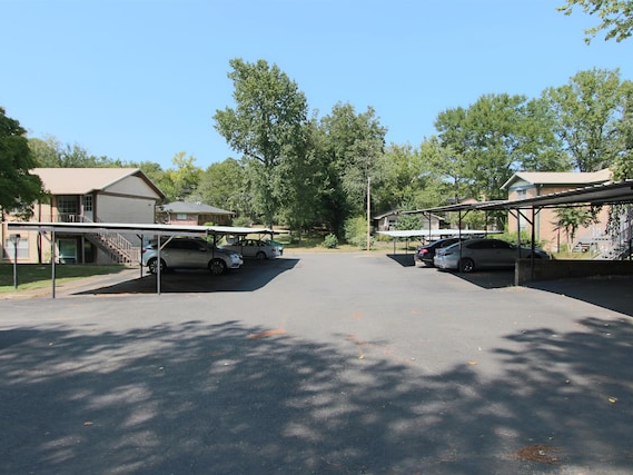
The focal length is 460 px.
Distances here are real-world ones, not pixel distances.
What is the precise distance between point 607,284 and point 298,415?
12.6 m

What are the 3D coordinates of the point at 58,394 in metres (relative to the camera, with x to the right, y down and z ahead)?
(-2.80, 1.70, 5.05)

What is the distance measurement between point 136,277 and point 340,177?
118ft

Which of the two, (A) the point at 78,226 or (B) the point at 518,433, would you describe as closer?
(B) the point at 518,433

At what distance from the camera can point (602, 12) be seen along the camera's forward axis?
15232 mm

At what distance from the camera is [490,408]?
175 inches

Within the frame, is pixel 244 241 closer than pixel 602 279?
No

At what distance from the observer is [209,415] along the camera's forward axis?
4381 millimetres

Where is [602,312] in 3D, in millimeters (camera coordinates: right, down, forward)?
(5976, 1556, 9577)

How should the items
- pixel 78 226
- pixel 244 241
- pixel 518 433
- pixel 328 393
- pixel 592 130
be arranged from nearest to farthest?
1. pixel 518 433
2. pixel 328 393
3. pixel 78 226
4. pixel 244 241
5. pixel 592 130

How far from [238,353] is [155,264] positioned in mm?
17760

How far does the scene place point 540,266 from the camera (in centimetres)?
1512

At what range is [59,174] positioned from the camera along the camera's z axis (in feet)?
115

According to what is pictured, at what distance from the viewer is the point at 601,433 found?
389 centimetres

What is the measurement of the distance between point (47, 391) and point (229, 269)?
1755cm

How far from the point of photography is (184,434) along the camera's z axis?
13.0ft

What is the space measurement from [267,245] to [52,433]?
27969 millimetres

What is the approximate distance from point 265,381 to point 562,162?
51175 mm

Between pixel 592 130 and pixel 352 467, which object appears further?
pixel 592 130

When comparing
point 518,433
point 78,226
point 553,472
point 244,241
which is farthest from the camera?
point 244,241

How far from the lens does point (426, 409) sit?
4432 mm

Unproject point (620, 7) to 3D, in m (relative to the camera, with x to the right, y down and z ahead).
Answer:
(10.00, -7.59, 15.08)

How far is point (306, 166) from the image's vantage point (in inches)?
2011
